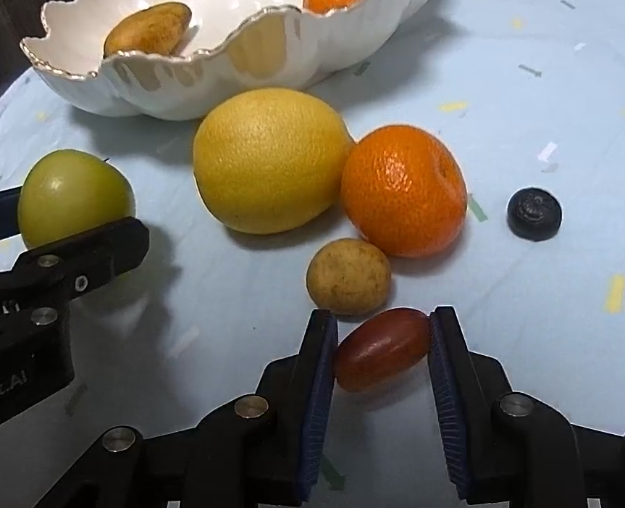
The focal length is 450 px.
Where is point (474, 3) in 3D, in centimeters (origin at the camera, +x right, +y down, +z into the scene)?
(11.2, -17.9, 26.8)

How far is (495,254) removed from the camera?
5.94 inches

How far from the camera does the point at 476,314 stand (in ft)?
0.458

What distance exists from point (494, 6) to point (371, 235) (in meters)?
0.232

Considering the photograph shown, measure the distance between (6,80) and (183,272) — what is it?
1.731ft

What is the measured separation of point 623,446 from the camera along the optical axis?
0.059 metres

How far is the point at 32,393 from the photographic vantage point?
0.084m

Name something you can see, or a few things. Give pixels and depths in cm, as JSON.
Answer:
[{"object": "small red oval fruit", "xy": [380, 348], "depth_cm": 10.8}, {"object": "dark blue-black fruit", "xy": [534, 213], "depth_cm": 14.6}, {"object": "yellow grapefruit", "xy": [270, 160], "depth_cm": 14.4}, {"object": "small brown fruit", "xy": [347, 276], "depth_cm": 13.7}]

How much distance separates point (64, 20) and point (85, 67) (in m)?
0.050

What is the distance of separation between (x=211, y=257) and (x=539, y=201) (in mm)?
128

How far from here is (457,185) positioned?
0.455 feet

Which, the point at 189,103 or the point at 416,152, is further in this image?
the point at 189,103

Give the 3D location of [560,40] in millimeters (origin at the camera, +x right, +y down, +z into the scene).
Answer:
(153, -133, 225)

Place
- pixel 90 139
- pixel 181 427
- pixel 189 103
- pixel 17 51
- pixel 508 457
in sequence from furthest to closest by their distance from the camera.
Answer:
pixel 17 51 → pixel 90 139 → pixel 189 103 → pixel 181 427 → pixel 508 457

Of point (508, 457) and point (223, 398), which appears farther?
point (223, 398)

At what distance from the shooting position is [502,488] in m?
0.063

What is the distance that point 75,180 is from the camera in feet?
0.444

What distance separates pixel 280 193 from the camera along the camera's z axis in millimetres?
149
